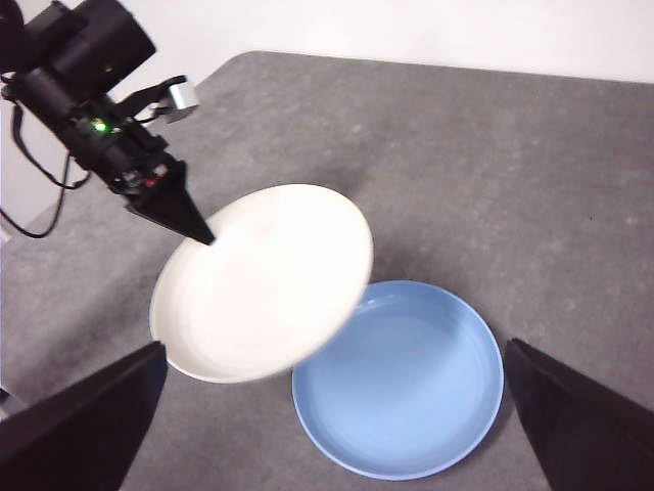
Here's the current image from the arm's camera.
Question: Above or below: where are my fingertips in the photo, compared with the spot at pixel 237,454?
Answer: Above.

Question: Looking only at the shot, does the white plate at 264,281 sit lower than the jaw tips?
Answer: No.

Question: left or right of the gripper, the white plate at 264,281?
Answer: Left.

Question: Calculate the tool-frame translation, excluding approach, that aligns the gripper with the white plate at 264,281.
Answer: 2.5 in to the left / 4.4 in down.

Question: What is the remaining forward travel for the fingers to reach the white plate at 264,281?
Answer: 10.7 in.

